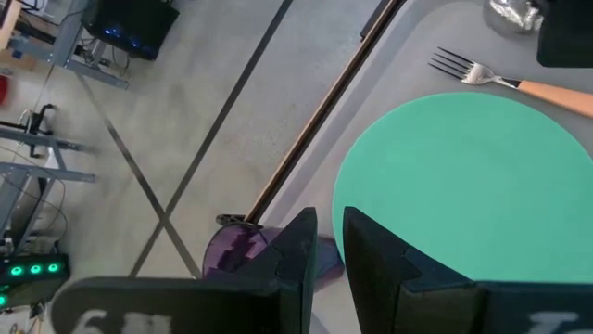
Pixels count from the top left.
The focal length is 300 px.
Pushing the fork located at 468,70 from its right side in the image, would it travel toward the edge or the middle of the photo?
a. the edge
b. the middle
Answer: b
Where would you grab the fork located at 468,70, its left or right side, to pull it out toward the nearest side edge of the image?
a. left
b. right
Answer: b
